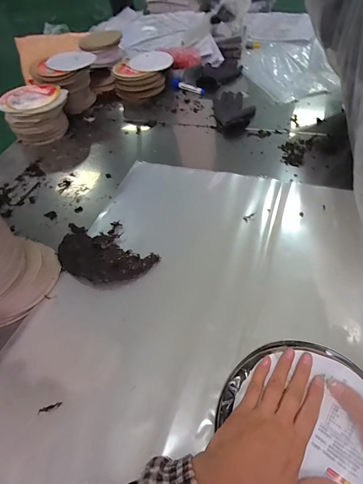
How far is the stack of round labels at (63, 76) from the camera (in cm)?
90.9
